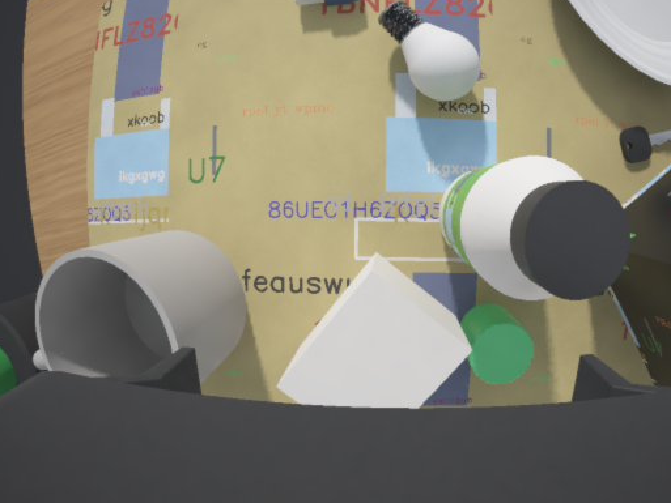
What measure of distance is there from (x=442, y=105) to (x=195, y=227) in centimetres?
14.2

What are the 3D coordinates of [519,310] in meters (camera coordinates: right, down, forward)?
(0.095, 0.030, 0.198)

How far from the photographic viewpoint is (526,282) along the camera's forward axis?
10.9 centimetres

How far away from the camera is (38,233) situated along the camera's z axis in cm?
23.5

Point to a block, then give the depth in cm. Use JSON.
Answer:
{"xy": [377, 345], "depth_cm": 16.0}

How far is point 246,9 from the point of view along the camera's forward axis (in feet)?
0.642

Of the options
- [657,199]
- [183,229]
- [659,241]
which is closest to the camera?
[659,241]

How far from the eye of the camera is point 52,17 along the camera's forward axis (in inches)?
8.42

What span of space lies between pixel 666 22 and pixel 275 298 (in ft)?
0.901

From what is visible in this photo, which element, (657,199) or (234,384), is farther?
(234,384)

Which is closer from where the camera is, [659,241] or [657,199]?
[659,241]

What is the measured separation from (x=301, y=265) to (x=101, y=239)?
0.415ft

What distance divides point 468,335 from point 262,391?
11.8 cm

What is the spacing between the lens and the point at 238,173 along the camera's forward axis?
20.8 centimetres

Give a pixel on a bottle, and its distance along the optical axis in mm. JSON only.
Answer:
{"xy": [538, 229], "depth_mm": 89}

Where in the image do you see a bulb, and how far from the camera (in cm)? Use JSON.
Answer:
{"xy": [432, 54], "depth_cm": 15.8}

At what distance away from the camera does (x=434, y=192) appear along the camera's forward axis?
19.6cm

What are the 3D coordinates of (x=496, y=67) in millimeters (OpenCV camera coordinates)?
(78, -93, 183)

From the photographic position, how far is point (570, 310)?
0.638ft

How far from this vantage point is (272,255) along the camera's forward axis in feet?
0.694

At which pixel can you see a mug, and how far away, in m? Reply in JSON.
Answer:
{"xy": [119, 316], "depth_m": 0.216}

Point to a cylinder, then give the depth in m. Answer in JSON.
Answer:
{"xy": [496, 344], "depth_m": 0.169}

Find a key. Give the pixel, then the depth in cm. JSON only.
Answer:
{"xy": [644, 143], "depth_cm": 17.3}
